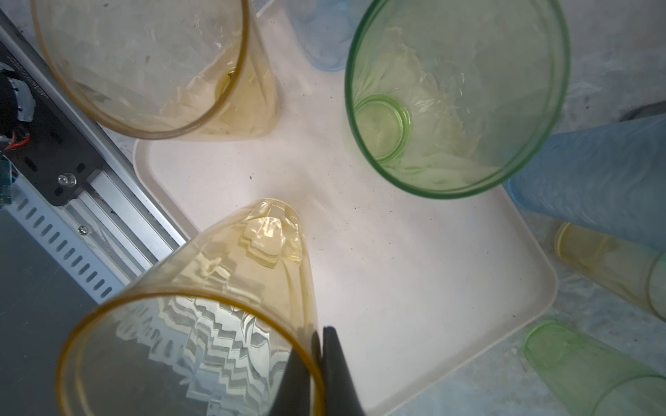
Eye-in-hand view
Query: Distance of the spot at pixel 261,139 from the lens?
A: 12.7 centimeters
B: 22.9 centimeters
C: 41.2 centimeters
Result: B
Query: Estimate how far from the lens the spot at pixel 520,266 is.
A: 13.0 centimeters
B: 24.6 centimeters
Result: B
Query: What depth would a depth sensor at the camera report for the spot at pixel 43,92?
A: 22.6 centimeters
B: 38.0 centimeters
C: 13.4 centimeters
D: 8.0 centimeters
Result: A
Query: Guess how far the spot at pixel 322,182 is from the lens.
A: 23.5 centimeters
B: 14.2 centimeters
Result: A
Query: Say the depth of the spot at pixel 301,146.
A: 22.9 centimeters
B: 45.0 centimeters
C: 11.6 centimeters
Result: A
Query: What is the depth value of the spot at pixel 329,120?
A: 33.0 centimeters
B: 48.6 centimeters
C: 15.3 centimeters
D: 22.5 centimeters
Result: D
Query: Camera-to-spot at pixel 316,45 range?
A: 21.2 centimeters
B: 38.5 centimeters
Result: A
